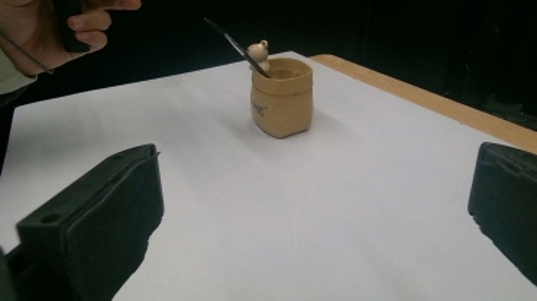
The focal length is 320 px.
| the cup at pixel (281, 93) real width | 7.4 cm |
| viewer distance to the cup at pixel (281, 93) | 35.4 cm |
